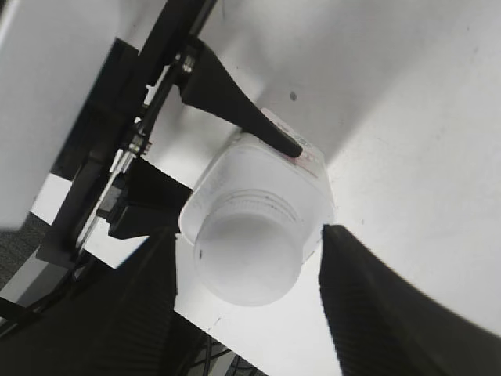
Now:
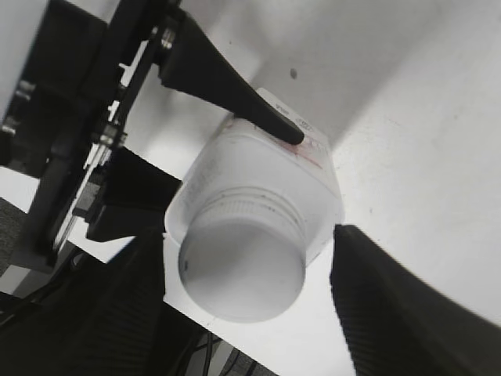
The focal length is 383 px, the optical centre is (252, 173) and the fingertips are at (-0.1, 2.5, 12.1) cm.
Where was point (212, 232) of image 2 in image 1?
[224, 225]
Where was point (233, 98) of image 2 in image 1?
[241, 114]
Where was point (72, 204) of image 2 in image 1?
[95, 206]
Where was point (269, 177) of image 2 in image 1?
[272, 182]
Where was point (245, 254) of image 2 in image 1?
[251, 244]
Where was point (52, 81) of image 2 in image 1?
[94, 97]
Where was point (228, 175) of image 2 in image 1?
[237, 179]
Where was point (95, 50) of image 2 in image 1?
[129, 72]
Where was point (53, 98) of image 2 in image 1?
[95, 111]
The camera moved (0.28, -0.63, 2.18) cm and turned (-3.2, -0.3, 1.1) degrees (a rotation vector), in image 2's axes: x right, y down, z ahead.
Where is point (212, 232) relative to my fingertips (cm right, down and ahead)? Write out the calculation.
Same point in image 1: (224, 225)
Lens distortion: small
Corrected for the turn = (224, 225) rotated by (3.2, 0.3, -1.1) degrees = (227, 204)
Parallax in y = 204 - 232 = -28 px
Pixels from centre = 204 - 173 = 31 px
Depth = (focal length * move down - pixels from centre * move ahead) / parallax = (383 * (-0.63) - 31 * 2.18) / (-28) = (-241.29 - 67.58) / (-28) = -308.87 / (-28) = 11.0 cm
Right of the camera = (x - centre x) * depth / focal length = (212 - 252) * 11.0 / 383 = -1.1 cm
Down from the camera = (y - centre y) * depth / focal length = (232 - 173) * 11.0 / 383 = 1.7 cm
Offset = (right, down, depth) - fingertips = (-1.1, 1.7, 11.0) - (-0.1, 2.5, 12.1) = (-1.0, -0.8, -1.1) cm
Between the fingers? maybe
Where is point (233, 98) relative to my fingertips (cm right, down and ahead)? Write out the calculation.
Same point in image 1: (241, 114)
Lens distortion: small
Corrected for the turn = (241, 114) rotated by (3.2, 0.3, -1.1) degrees = (242, 92)
Parallax in x = 242 - 233 = 9 px, too small to triangulate
Depth by eye: about 15.0 cm
Right of the camera = (x - centre x) * depth / focal length = (233 - 252) * 15.0 / 383 = -0.7 cm
Down from the camera = (y - centre y) * depth / focal length = (98 - 173) * 15.0 / 383 = -2.9 cm
Offset = (right, down, depth) - fingertips = (-0.7, -2.9, 15.0) - (-0.1, 2.5, 12.1) = (-0.6, -5.4, 2.9) cm
Between the fingers? no
